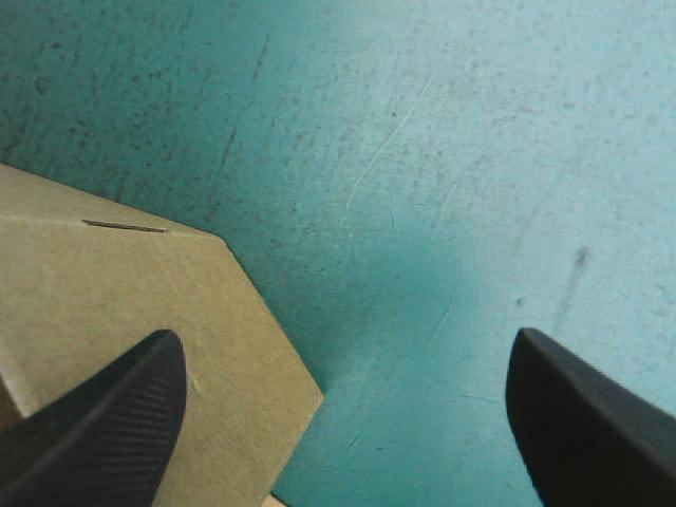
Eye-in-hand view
Is the spot at 19,454 nearer than 50 mm to the camera or not? Write 1 for yes and 0 for no.
0
How far is the spot at 528,409 away from the spot at 100,428?
82 mm
How far apart, point to point, are the spot at 114,77 and the spot at 19,454?
268 mm
Give me the range from the camera to the spot at 530,156.
268 mm
How far back from the lens is the spot at 100,428?
84 mm
What distance is there between the spot at 271,310 and the spot at 94,438?
205 mm
Depth reading at the spot at 271,310?
286 mm
